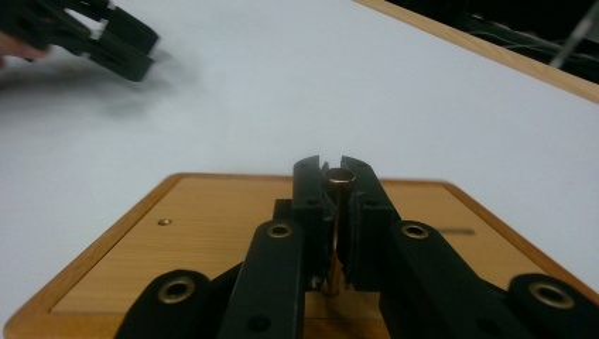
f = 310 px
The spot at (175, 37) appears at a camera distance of 33.4cm.
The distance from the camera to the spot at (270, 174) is 21.1cm.
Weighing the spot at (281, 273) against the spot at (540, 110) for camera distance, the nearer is the spot at (281, 273).
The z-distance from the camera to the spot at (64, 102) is 25.1cm.
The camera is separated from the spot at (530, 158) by 23.5cm.
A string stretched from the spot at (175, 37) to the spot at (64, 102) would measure 13.5cm.
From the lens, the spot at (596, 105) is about 28.9cm away.
